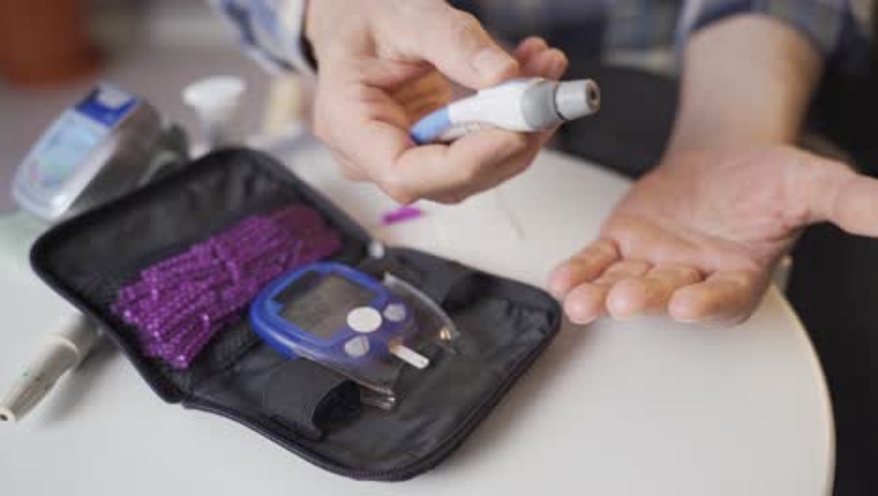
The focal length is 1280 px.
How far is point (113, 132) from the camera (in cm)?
58.3
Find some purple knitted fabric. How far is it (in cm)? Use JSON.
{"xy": [218, 280], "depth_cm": 53.3}
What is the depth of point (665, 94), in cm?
75.8
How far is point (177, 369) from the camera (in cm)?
50.2
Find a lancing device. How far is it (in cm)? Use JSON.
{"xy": [511, 109], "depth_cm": 49.0}
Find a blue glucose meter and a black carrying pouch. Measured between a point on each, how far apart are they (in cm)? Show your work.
Blue glucose meter: pixel (334, 318), depth ≈ 51.0 cm
Black carrying pouch: pixel (302, 382), depth ≈ 47.8 cm
Difference in the image plane ≈ 2.4 cm
Depth difference = 51.0 − 47.8 = 3.2 cm
Total distance = √(difference in the image plane² + depth difference²) = √(2.4² + 3.2²) = 4.0 cm
